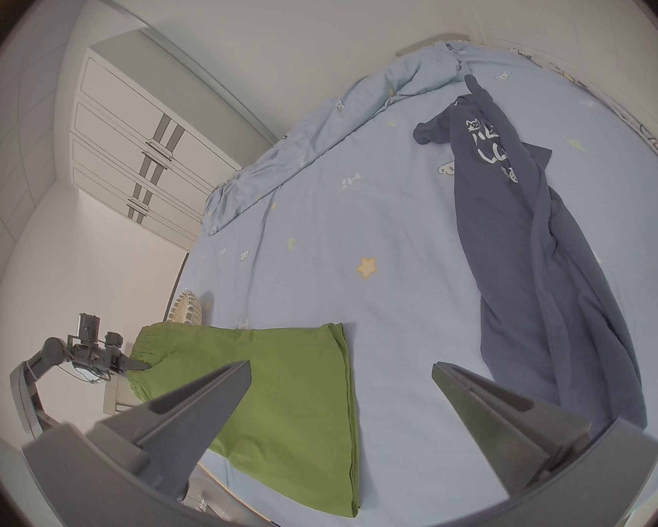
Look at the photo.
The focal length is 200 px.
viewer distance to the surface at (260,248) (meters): 0.566
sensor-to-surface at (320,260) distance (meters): 0.384
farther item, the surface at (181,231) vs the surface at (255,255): surface at (181,231)
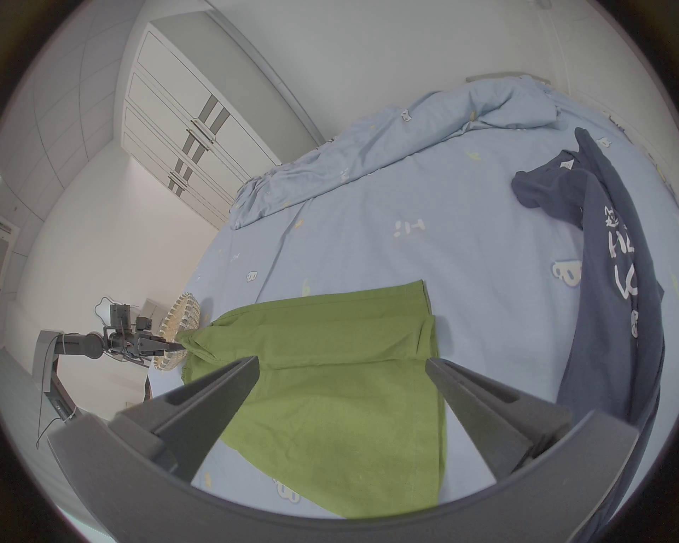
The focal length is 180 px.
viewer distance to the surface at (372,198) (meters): 0.366
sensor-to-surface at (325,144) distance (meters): 0.791
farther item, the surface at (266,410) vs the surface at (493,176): surface at (493,176)
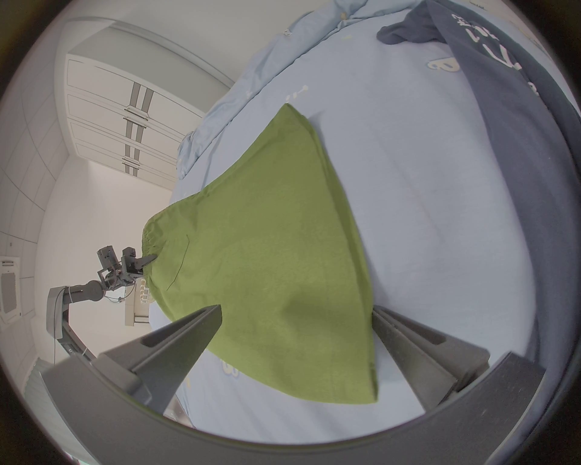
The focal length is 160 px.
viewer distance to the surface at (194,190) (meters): 0.467
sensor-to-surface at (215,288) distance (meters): 0.166
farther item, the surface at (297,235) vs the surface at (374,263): surface at (297,235)
